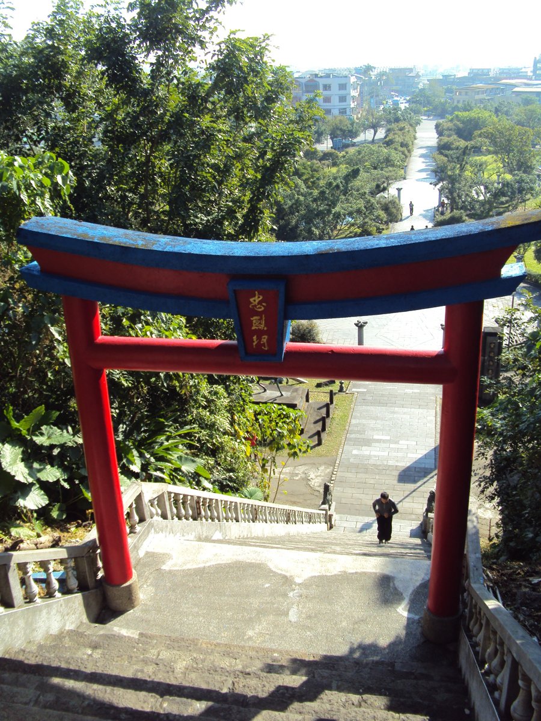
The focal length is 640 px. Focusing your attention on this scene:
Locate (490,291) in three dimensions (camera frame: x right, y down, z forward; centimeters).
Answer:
(123, -39, 358)

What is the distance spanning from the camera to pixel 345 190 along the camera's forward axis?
3612cm

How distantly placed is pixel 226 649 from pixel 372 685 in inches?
40.1

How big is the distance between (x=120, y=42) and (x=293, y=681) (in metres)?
9.89

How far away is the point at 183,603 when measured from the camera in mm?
5102

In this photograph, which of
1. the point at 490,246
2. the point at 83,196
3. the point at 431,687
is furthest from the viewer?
the point at 83,196

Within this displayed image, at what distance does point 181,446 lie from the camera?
325 inches

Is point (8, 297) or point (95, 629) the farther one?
point (8, 297)

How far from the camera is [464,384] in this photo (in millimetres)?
3994

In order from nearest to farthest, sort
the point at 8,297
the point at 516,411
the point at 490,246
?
the point at 490,246 → the point at 8,297 → the point at 516,411

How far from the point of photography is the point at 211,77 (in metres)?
10.8

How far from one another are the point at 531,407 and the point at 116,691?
16.9ft

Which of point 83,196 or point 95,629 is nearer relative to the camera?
point 95,629

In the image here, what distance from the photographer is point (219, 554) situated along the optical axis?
238 inches

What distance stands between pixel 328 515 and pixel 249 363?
910cm

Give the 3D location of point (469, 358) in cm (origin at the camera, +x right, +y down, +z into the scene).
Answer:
(122, -1, 394)

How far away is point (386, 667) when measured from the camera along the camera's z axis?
426 centimetres

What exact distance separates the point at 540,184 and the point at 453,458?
149 feet

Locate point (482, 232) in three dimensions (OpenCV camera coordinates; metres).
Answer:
(1.08, -0.66, 3.29)

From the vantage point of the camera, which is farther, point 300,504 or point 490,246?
point 300,504

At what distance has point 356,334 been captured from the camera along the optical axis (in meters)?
26.5

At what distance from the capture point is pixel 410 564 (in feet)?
19.8

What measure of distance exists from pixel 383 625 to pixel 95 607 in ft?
7.18
